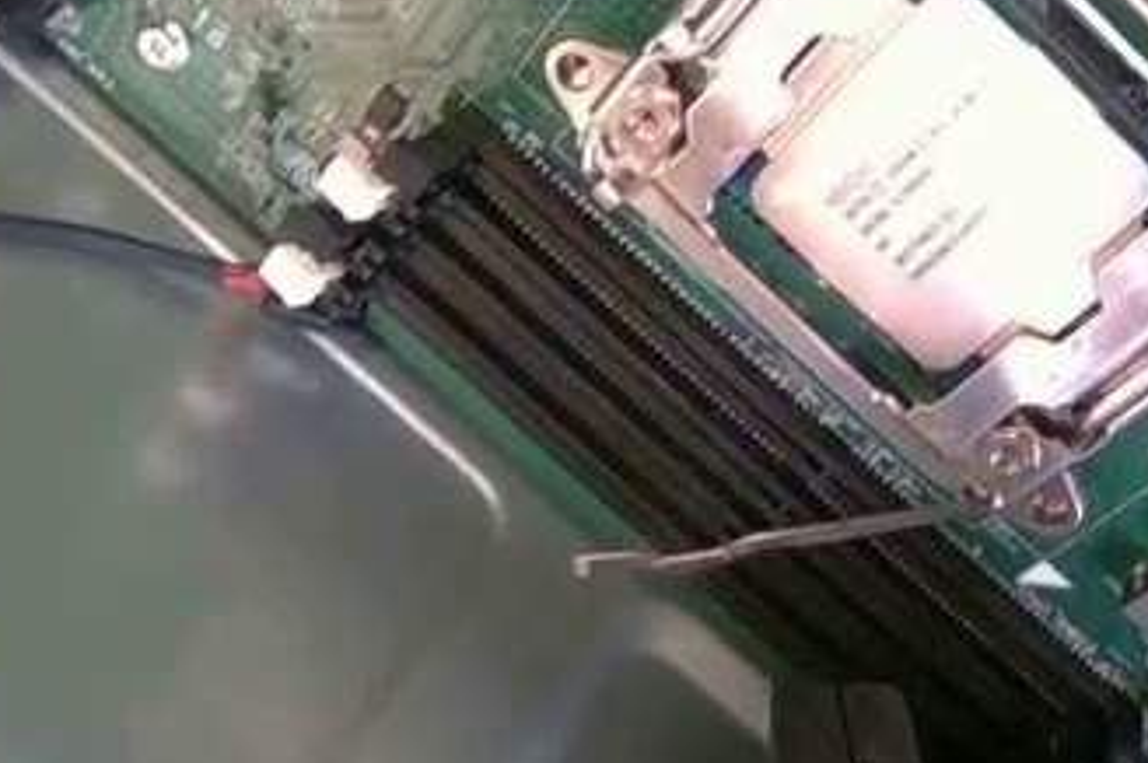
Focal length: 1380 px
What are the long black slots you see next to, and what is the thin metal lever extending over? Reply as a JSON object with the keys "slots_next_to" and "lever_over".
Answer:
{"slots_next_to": "processor in its metal frame", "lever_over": "long black slots"}
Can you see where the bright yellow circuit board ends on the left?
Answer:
The circuit board in view is green, not yellow.
Determine whether the small square silver-topped cpu at 964,180 is wider than 20mm.
Answer:
Yes.
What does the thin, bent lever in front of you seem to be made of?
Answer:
Metal
